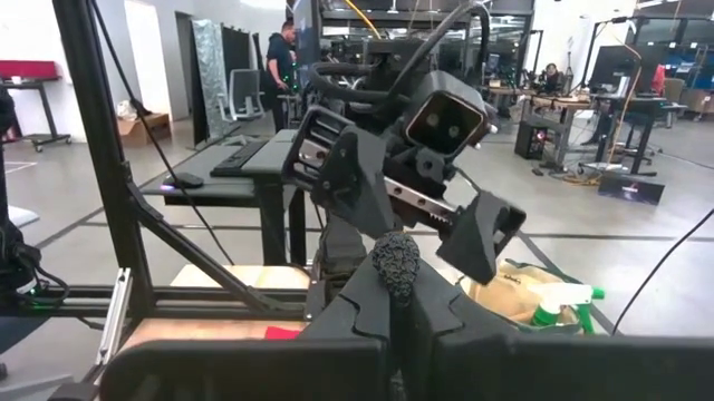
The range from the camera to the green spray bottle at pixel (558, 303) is 0.50 meters.
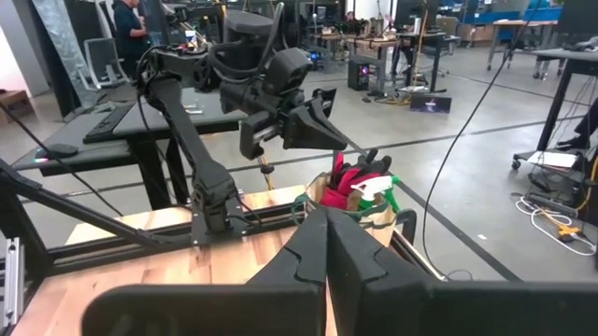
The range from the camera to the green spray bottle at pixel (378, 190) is 0.59 meters.
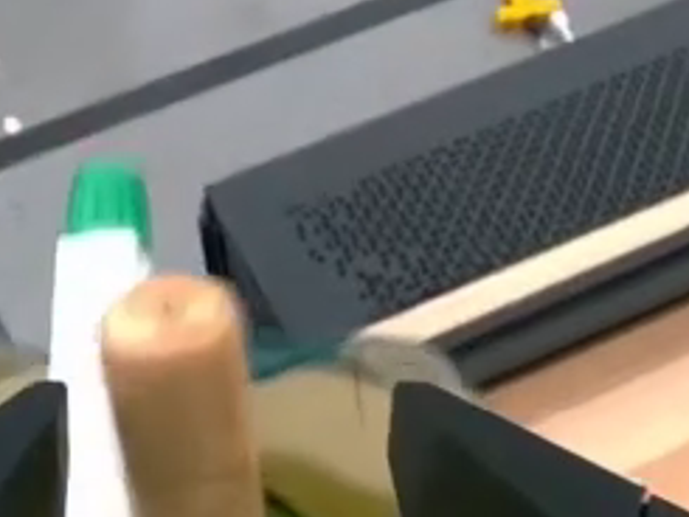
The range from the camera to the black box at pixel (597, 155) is 0.62 meters.
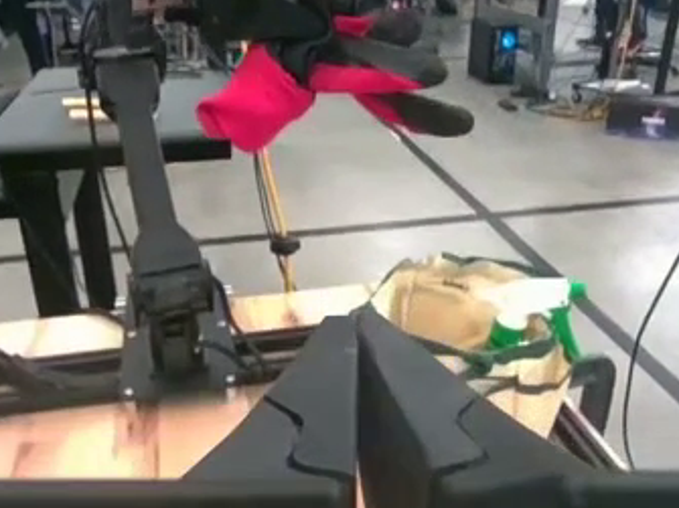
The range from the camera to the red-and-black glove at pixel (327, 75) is 0.40 meters.
